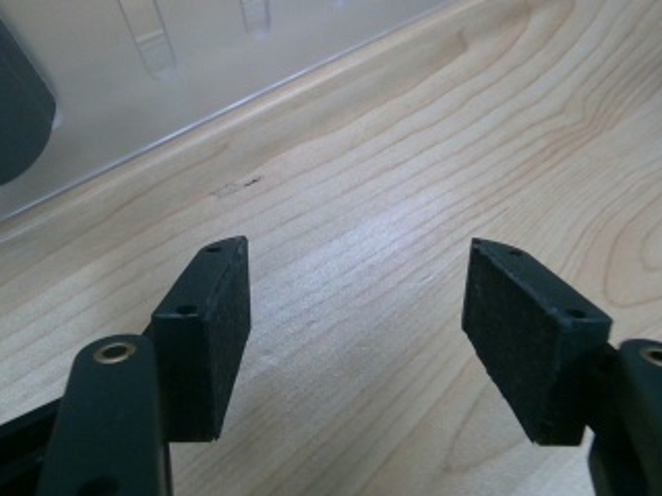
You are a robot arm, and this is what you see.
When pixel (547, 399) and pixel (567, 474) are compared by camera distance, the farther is pixel (567, 474).
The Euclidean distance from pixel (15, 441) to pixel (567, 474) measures 19.5 cm.
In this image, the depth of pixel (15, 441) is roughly 6.2 cm.
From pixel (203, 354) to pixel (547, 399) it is 5.9 cm.
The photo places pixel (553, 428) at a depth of 8.0 cm.
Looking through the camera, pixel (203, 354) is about 7.6 cm away.
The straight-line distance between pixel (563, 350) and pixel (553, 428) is 1.6 cm.
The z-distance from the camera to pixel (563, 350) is 7.5 cm.
